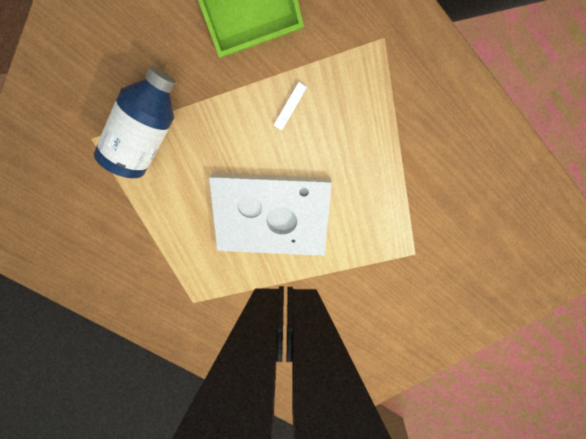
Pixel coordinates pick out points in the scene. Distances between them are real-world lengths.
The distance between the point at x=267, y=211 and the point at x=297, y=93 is 170 mm.
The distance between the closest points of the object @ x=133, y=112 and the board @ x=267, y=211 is 74 mm.
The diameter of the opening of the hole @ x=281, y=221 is 48 mm.
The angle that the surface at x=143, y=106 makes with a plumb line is 54 deg.
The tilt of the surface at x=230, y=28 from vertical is 90 deg.
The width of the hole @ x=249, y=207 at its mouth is 37 mm.
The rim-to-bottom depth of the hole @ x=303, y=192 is 10 mm.
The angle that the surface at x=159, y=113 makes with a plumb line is 32 deg.
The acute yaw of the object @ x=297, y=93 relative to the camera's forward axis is 28 deg.
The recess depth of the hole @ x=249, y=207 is 6 mm.
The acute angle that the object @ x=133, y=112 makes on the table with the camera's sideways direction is 53 deg.
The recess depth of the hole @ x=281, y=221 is 15 mm.
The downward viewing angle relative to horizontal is 61 deg.
